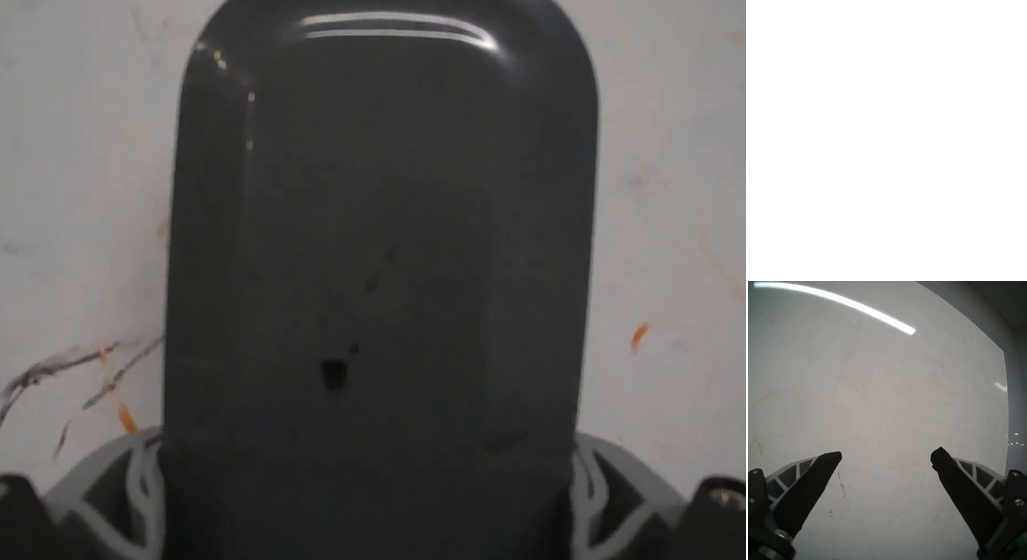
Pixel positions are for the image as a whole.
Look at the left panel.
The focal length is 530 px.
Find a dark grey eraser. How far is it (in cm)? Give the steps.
Pixel: (383, 248)
Edge pixels: (166, 337), (582, 367)
Span in the image = √((582 - 166)² + (367 - 337)²) = 417 px
True span ≈ 7.0 cm
Depth = focal length × true span / span in the image = 530 × 7.0 / 417 = 8.9 cm
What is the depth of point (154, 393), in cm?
10.5
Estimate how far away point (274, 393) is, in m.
0.086
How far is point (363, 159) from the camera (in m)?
0.084
